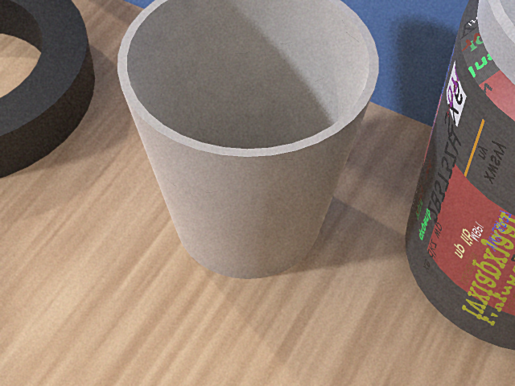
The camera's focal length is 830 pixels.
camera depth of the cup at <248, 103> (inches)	13.0
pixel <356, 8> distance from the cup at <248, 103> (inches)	2.4
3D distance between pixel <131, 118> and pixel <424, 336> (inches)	6.3
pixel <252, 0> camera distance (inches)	11.7
